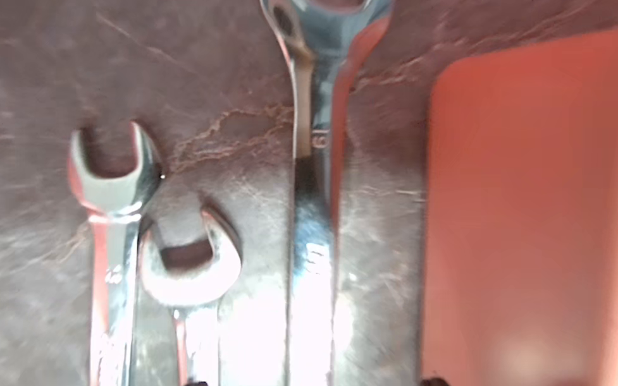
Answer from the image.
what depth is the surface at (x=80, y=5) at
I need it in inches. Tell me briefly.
Looking through the camera, the surface at (x=80, y=5) is about 4.4 inches away.
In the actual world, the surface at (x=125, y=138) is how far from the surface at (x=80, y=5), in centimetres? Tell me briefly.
The surface at (x=125, y=138) and the surface at (x=80, y=5) are 3.5 centimetres apart.
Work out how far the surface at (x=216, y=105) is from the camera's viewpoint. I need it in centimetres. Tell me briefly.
The z-distance from the camera to the surface at (x=216, y=105) is 12.4 centimetres.
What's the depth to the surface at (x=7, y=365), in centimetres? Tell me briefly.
The distance from the camera to the surface at (x=7, y=365) is 13.8 centimetres.
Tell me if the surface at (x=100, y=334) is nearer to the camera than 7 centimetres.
No
